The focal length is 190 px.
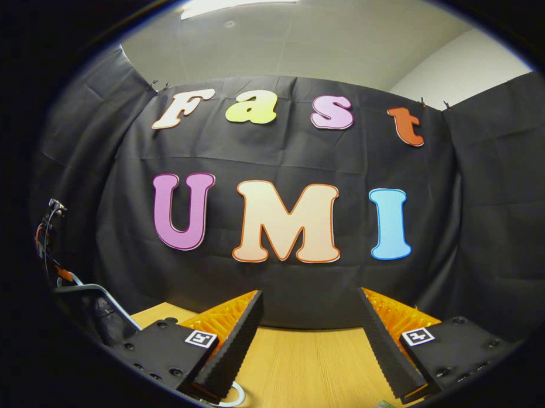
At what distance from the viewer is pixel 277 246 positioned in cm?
60.6

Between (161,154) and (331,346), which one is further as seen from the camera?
(161,154)

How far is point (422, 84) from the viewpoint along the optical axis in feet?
3.275

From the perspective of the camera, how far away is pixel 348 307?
539 millimetres

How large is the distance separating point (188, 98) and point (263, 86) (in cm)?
41.6

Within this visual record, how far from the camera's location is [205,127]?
72.8cm

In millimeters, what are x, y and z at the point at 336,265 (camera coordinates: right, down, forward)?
(210, 238, 580)

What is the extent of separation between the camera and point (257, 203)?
636mm

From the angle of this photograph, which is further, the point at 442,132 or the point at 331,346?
the point at 442,132

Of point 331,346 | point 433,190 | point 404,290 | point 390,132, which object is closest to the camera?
point 331,346

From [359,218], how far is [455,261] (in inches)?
25.12

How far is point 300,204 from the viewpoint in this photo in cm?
63.5

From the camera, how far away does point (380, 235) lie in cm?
59.0

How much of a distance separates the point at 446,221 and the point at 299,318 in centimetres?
81.4

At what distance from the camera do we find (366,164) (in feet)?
2.161

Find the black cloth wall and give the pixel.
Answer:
(498, 225)

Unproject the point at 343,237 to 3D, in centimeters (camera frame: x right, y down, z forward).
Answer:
(24.3, 13.3, 60.1)

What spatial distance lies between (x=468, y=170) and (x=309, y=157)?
0.859m
